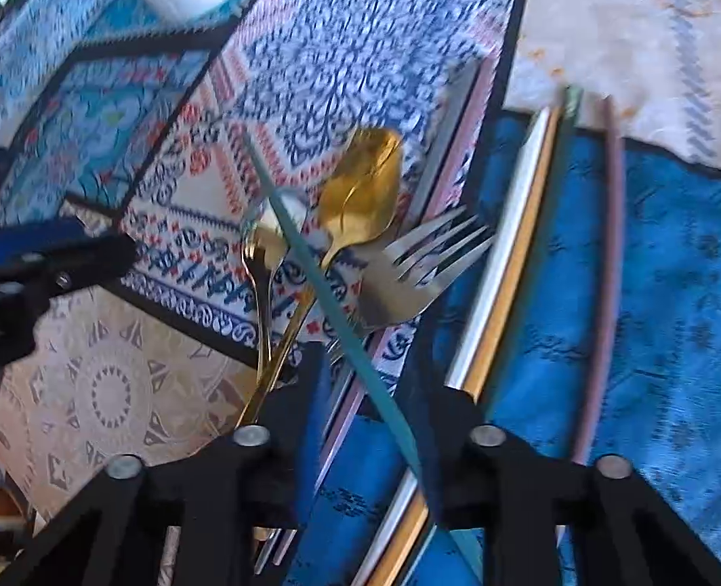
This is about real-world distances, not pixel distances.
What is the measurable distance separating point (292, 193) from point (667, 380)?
0.170m

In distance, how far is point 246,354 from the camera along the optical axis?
16.1cm

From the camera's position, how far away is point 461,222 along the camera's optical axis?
153 millimetres

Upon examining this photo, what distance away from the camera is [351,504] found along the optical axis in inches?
5.35

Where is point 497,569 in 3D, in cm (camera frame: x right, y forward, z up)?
(1.9, 4.9, -4.1)

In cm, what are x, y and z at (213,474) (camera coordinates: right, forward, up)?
(-2.6, 6.8, -3.3)

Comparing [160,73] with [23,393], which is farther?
[160,73]

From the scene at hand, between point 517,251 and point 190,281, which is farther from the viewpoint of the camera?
point 190,281

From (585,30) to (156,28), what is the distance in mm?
304

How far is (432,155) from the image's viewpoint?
16.5 centimetres

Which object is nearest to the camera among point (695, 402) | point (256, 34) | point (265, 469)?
point (265, 469)

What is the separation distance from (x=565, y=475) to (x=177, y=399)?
15.0 cm

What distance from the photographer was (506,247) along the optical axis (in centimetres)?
14.5

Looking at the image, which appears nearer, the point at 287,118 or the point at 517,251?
the point at 517,251

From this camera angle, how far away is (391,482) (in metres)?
0.135

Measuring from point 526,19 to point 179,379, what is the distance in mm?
246

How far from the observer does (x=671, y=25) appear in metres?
0.154

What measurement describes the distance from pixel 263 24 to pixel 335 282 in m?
0.180

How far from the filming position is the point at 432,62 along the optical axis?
17.9 cm

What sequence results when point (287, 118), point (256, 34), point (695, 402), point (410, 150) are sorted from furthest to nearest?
1. point (256, 34)
2. point (287, 118)
3. point (410, 150)
4. point (695, 402)

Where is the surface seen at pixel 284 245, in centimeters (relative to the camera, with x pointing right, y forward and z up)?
(-3.1, 16.7, 1.9)

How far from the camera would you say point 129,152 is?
212 millimetres

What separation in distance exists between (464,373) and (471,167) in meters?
0.082
